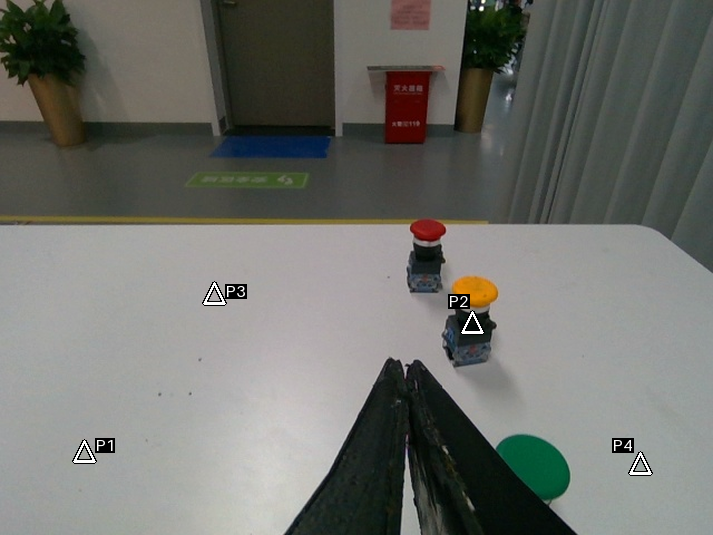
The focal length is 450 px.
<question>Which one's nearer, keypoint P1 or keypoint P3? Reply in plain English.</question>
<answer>Keypoint P1 sits closer.</answer>
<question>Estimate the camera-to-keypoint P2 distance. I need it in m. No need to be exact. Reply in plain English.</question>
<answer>That's 0.37 meters.</answer>
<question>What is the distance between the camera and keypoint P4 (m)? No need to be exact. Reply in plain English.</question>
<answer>I'd estimate 0.32 meters.</answer>
